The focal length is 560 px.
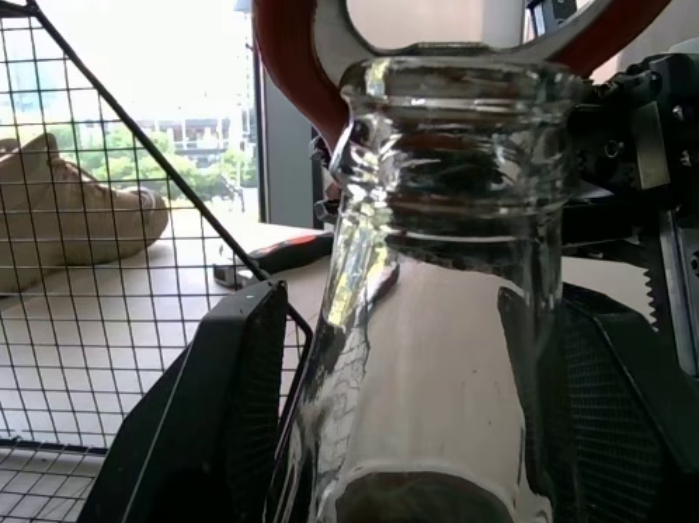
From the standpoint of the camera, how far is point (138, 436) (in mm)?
64

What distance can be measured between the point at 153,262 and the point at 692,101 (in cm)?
47.1

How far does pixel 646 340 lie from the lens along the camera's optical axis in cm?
7.2

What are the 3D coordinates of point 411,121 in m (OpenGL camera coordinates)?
(0.008, 0.018, -0.071)

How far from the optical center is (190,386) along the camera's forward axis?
6.8cm

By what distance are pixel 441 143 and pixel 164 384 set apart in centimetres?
4.7

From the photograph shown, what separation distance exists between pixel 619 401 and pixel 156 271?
477 mm

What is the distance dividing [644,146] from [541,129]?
3.24 inches

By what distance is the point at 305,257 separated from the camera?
559 millimetres

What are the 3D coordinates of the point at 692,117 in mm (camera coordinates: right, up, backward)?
(81, 34, -128)

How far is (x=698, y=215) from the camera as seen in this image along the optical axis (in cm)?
12.7

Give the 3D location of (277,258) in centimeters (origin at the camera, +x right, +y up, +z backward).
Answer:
(-6.9, 0.3, -53.1)

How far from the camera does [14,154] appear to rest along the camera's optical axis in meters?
0.484

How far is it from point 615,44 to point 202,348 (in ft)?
0.245

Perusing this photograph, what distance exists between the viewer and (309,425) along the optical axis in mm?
72

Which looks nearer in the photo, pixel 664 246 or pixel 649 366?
pixel 649 366

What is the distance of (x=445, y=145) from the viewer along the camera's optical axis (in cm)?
7.1

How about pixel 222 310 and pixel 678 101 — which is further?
pixel 678 101

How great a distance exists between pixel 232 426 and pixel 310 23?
0.052 metres

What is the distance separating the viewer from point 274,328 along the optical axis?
89mm
